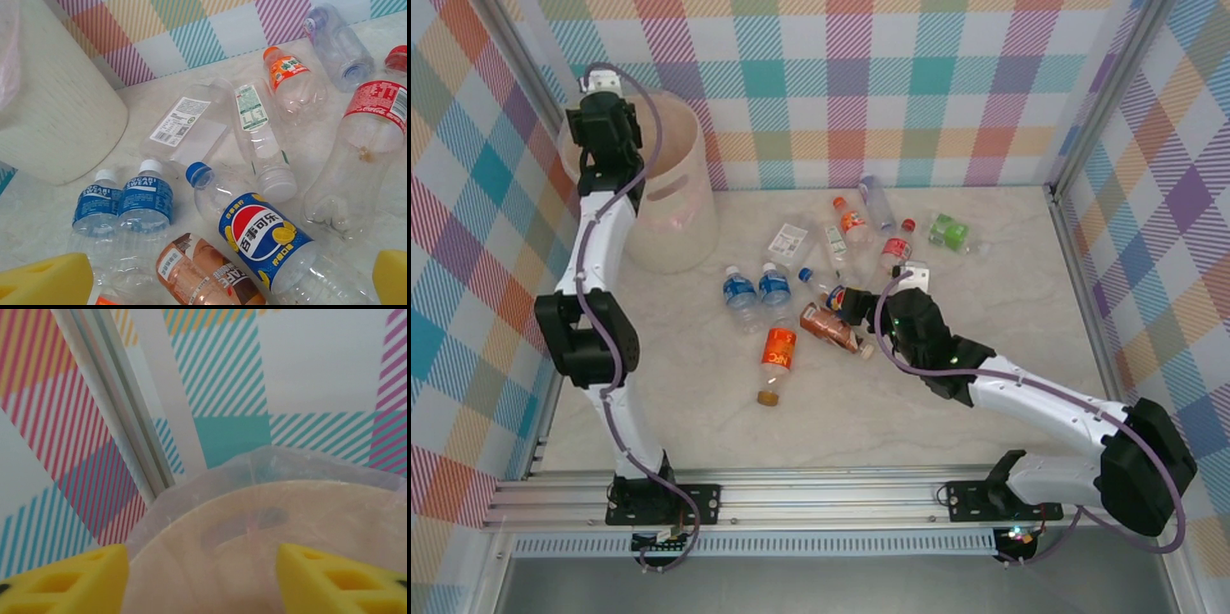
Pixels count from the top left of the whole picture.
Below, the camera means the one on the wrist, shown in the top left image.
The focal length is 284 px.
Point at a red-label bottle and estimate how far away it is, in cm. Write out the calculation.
Position in the image: (375, 109)
Opposite edges: (338, 127), (398, 151)
Apparent size = √((398 − 338)² + (151 − 127)²) = 65 px
True size ≈ 6.0 cm
Distance = focal length × true size / apparent size = 284 × 6.0 / 65 = 26.2 cm
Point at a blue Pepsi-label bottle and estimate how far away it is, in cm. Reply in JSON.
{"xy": [263, 234], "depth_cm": 24.0}
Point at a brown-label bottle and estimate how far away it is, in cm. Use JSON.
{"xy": [209, 281], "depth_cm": 23.7}
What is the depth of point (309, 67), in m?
0.434
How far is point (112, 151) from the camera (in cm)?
51.5
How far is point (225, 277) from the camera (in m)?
0.240
